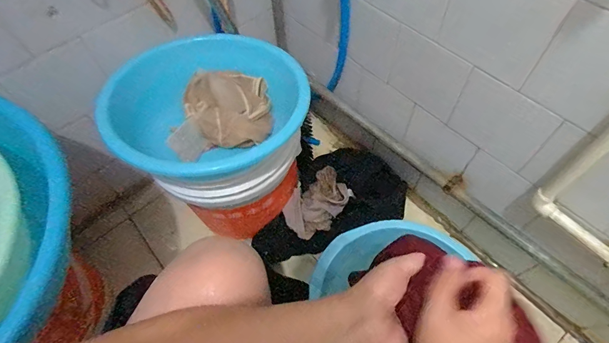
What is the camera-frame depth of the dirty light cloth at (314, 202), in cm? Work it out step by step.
Edge pixels: (290, 229), (345, 184)
Actual size parallel to the image plane ≈ 17.2 cm
Size in the image = sqrt((345 - 290)^2 + (229 - 184)^2) = 71 px
Focal length ≈ 360 px
Distance = focal length * actual size / size in the image = 360 * 17.2 / 71 = 87.2 cm
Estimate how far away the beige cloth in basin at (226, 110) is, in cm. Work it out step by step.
Edge pixels: (172, 131), (271, 131)
Actual size parallel to the image plane ≈ 18.7 cm
Size in the image = 271 - 172 = 99 px
Distance = focal length * actual size / size in the image = 360 * 18.7 / 99 = 68.0 cm
